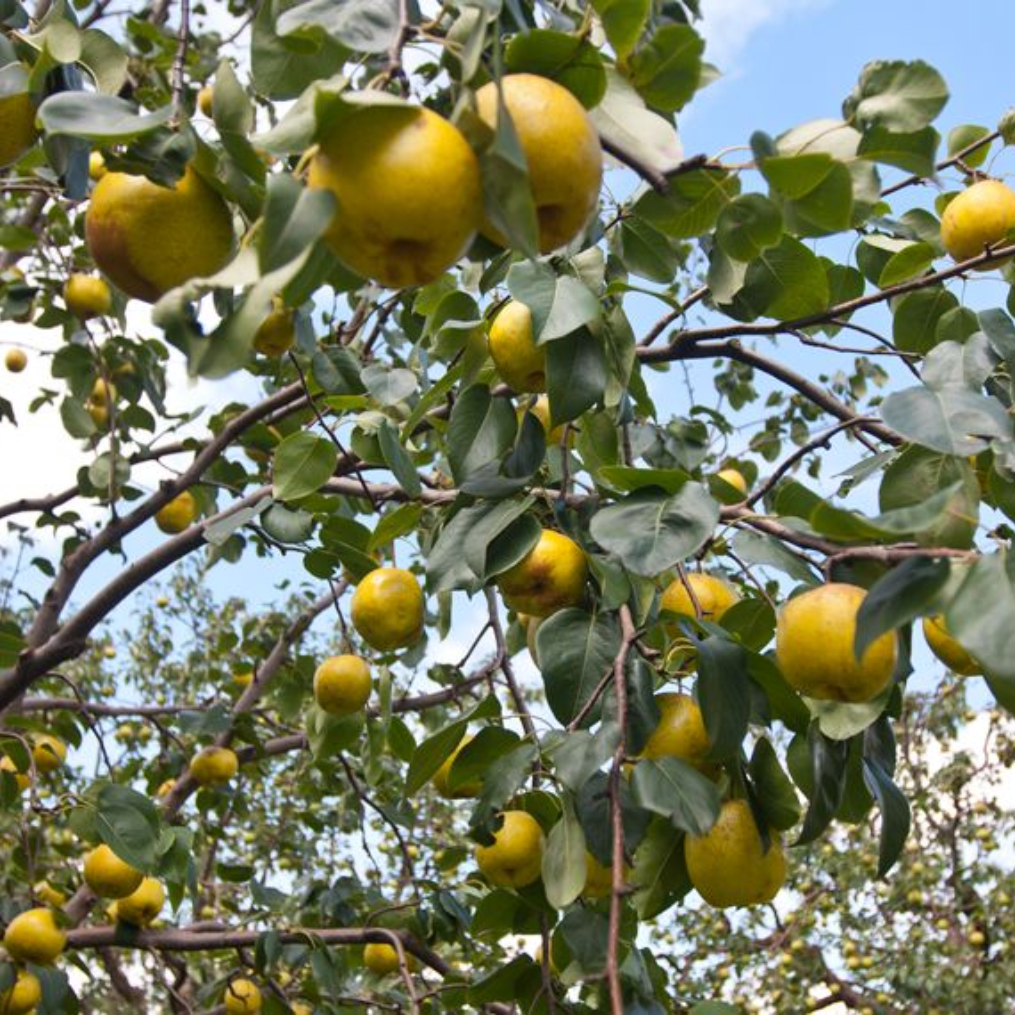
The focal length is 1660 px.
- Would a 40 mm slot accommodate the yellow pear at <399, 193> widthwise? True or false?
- False
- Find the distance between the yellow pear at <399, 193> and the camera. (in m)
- About 0.724 m from the camera.
